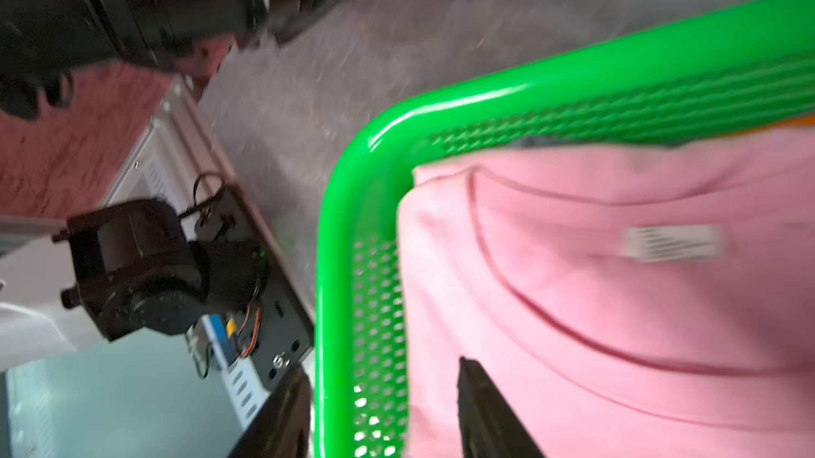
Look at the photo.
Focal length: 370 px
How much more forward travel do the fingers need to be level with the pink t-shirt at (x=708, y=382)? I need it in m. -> 0.033 meters.
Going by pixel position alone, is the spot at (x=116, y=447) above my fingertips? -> No.
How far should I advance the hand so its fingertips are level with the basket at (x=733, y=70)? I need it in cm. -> 9.7 centimeters.
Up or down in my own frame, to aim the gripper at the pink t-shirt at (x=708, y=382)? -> Down.
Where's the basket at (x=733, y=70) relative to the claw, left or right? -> Right.
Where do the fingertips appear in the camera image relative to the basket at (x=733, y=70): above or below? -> Below.
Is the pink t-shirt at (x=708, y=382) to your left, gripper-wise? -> No.
